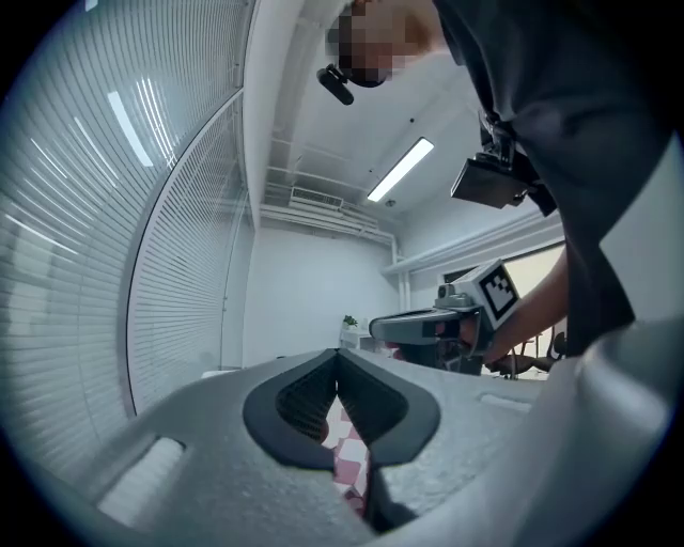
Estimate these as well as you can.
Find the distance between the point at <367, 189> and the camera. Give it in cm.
311.0 centimeters.
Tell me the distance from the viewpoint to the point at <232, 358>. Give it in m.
1.548 meters.
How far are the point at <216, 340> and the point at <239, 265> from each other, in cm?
131.8 centimeters.
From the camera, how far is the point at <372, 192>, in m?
2.720 meters.
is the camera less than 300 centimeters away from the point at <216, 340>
Yes.
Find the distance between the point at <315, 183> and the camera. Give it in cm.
285.7 centimeters.
